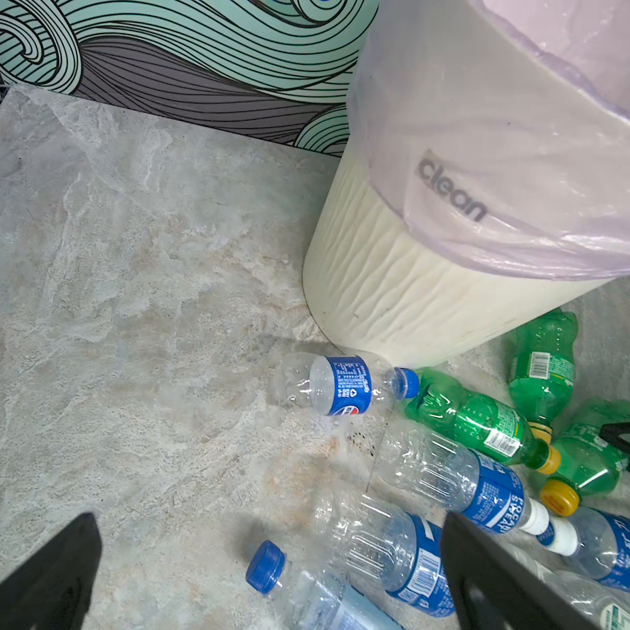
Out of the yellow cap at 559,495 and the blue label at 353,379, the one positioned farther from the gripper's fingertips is the yellow cap.
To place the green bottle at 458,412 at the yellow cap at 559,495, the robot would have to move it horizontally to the right in the image.
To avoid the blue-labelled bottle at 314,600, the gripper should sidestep left.
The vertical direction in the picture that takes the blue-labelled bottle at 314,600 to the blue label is up.
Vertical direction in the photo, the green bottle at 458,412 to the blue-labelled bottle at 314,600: down.
